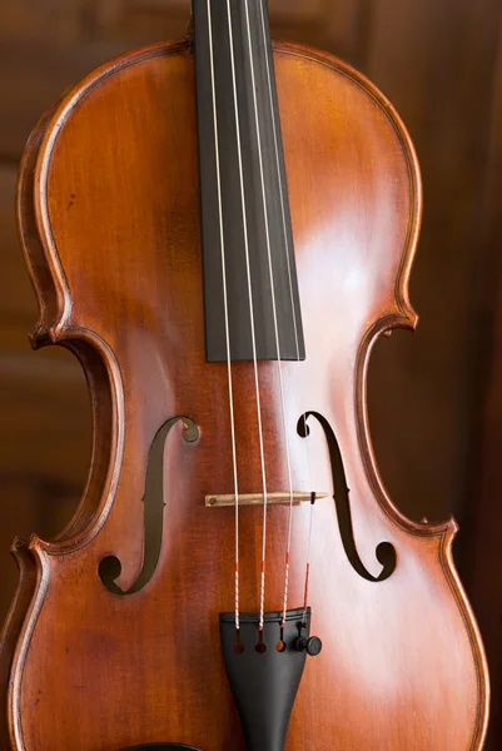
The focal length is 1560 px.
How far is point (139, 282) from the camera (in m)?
0.644
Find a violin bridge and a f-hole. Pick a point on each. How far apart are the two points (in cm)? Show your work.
Violin bridge: pixel (259, 498), depth ≈ 62.5 cm
F-hole: pixel (149, 512), depth ≈ 62.4 cm
Offset in the image plane ≈ 4.4 cm
Depth offset = 62.5 - 62.4 = 0.1 cm
Total distance = √(offset in the image plane² + depth offset²) = √(4.4² + 0.1²) = 4.4 cm
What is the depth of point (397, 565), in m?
0.648
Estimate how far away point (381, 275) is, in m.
0.686
